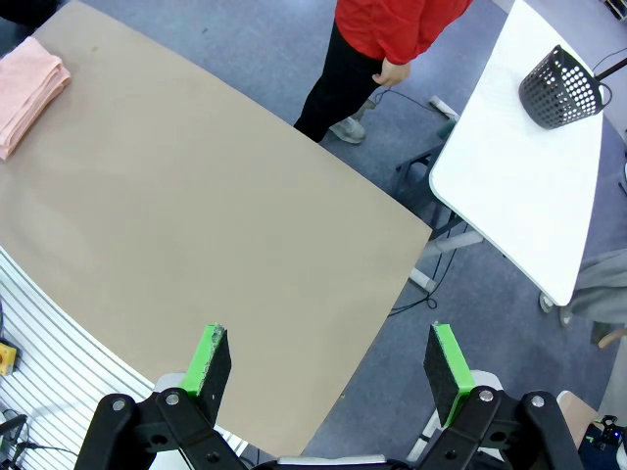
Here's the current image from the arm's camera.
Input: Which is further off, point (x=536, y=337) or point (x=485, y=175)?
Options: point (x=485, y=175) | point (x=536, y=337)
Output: point (x=536, y=337)
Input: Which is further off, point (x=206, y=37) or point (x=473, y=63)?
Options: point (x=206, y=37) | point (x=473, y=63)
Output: point (x=473, y=63)
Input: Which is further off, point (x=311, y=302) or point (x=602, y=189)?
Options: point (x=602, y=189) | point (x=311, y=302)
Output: point (x=602, y=189)
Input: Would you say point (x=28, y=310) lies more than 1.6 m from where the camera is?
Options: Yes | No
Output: No
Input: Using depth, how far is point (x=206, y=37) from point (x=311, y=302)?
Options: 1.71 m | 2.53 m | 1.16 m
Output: 1.71 m
